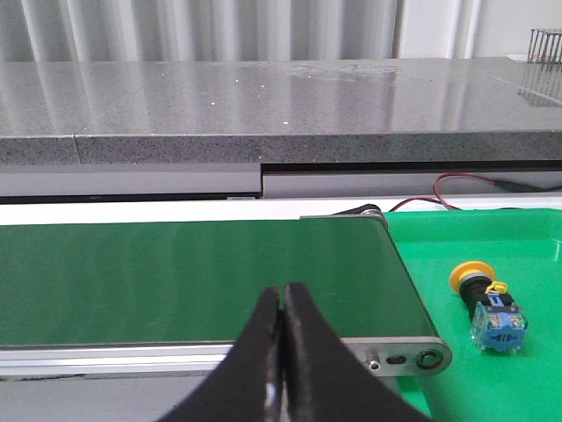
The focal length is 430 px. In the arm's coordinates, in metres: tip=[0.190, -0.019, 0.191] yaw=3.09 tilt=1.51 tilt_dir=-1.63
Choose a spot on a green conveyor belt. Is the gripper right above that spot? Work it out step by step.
Green conveyor belt: pixel (193, 276)
Where the gripper would land: below the image
Offset right in the image ≈ -0.068 m
Offset up in the image ≈ 0.177 m
Image right, in the arm's axes = (cos(yaw), sin(yaw)) = (cos(3.09), sin(3.09)) = (-0.999, 0.052)
Image up, in the arm's axes = (-sin(yaw), cos(yaw)) = (-0.052, -0.999)
Move = offset right × image right + offset up × image up = -0.068 × (-0.999, 0.052) + 0.177 × (-0.052, -0.999) = (0.059, -0.180) m
New position = tip + move = (0.190, -0.019) + (0.059, -0.180) = (0.249, -0.199) m
Distance to move = √(0.059² + (-0.180)²) = 0.189 m
Lined up (within 0.02 m)? 0.189 ≥ 0.02, so no
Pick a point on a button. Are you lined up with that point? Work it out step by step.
Button: pixel (486, 303)
Where the gripper would land: below the image
Offset right in the image ≈ 0.158 m
Offset up in the image ≈ 0.188 m
Image right, in the arm's axes = (cos(yaw), sin(yaw)) = (cos(3.09), sin(3.09)) = (-0.999, 0.052)
Image up, in the arm's axes = (-sin(yaw), cos(yaw)) = (-0.052, -0.999)
Move = offset right × image right + offset up × image up = 0.158 × (-0.999, 0.052) + 0.188 × (-0.052, -0.999) = (-0.168, -0.180) m
New position = tip + move = (0.190, -0.019) + (-0.168, -0.180) = (0.022, -0.199) m
Distance to move = √((-0.168)² + (-0.180)²) = 0.246 m
Lined up (within 0.02 m)? 0.246 ≥ 0.02, so no
